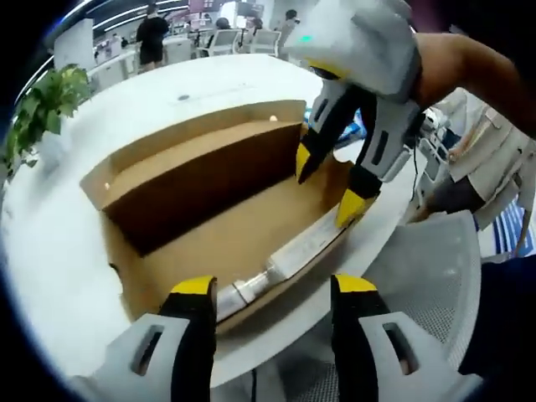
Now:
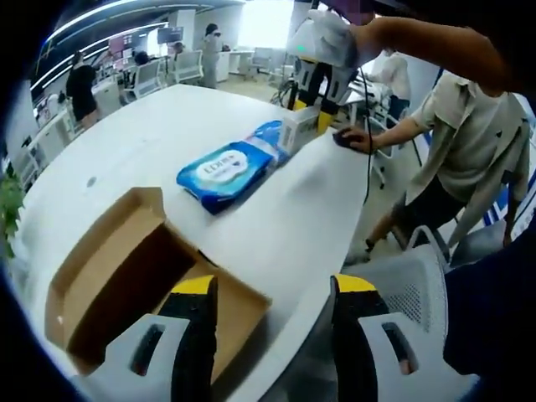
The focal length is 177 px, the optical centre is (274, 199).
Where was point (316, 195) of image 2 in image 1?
hidden
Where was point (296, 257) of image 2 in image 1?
hidden
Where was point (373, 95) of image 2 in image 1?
[431, 120]
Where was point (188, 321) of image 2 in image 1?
on the gripper
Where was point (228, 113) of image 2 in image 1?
[318, 89]
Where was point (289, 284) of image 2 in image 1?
[366, 214]
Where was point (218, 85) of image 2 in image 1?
hidden
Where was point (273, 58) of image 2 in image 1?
hidden
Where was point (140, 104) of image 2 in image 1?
[228, 58]
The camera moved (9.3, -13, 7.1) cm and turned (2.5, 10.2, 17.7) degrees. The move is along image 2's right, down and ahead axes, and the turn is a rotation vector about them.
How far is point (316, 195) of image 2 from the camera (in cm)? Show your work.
Same point in image 1: hidden, so can't triangulate
Depth by eye: about 36.2 cm
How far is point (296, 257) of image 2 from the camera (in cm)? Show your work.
Same point in image 1: hidden, so can't triangulate
Depth by eye: about 27.1 cm
